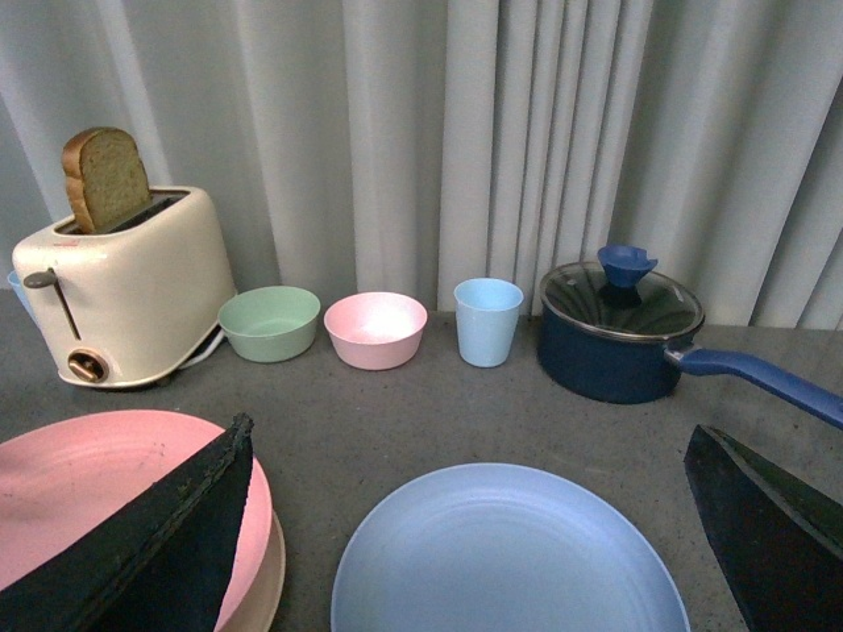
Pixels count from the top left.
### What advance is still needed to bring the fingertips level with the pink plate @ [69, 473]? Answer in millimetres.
around 213mm

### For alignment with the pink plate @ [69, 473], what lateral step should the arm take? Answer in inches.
left by 11.1in

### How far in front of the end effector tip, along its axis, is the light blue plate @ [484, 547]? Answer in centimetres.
around 17.6cm

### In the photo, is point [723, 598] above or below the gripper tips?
below

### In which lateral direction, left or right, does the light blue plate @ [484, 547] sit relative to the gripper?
right

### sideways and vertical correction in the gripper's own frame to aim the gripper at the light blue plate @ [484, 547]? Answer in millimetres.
right by 38mm; down by 269mm

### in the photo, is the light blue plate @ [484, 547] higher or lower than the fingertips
lower

